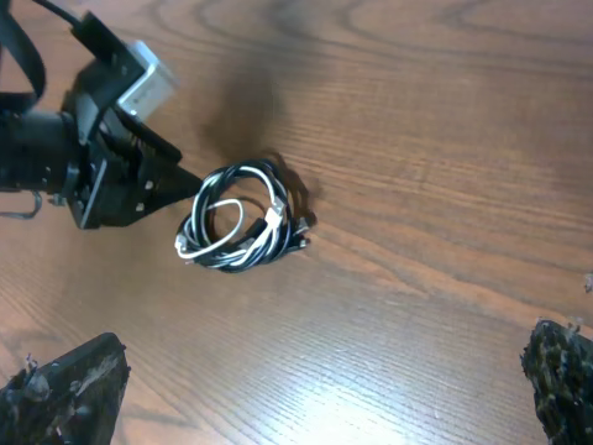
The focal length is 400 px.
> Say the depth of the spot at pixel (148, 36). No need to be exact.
That's 0.53 meters.
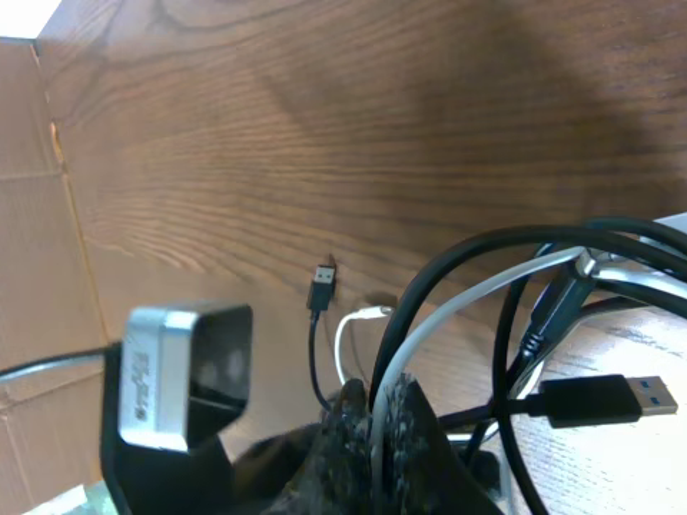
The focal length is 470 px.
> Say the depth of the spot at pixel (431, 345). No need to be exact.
That's 0.27 meters.
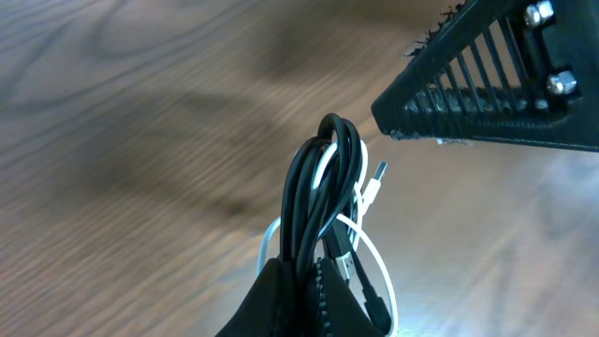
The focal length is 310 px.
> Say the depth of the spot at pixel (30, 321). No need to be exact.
That's 0.23 meters.
